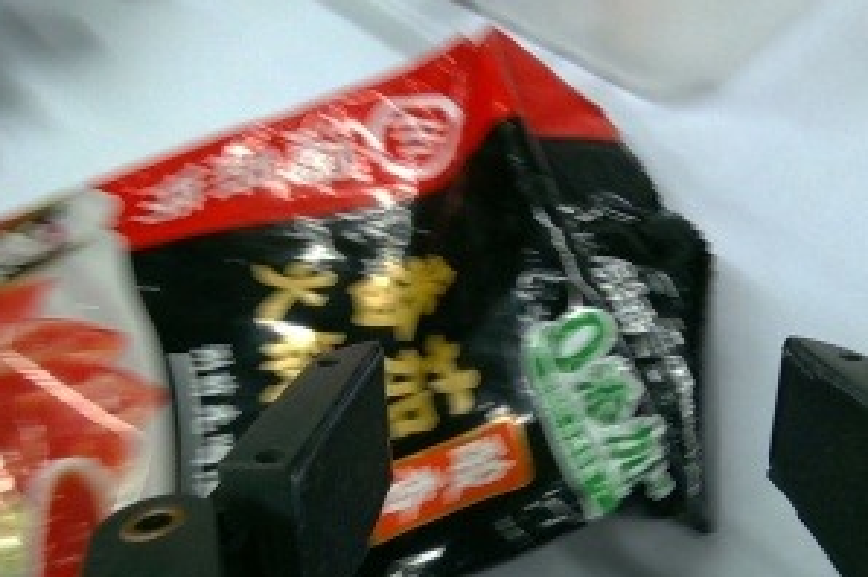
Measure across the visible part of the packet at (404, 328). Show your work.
Real size ≈ 13.6 cm
Edge pixels: (84, 407), (707, 254)
Size in the image = √((707 − 84)² + (407 − 254)²) = 642 px
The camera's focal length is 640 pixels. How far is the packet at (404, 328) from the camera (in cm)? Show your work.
Depth = focal length × real size / size in the image = 640 × 13.6 / 642 = 13.6 cm
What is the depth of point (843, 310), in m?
0.14
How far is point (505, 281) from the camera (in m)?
0.12
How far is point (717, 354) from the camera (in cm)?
14.5
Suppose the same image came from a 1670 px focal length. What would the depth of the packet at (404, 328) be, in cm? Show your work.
Depth = focal length × real size / size in the image = 1670 × 13.6 / 642 = 35.4 cm
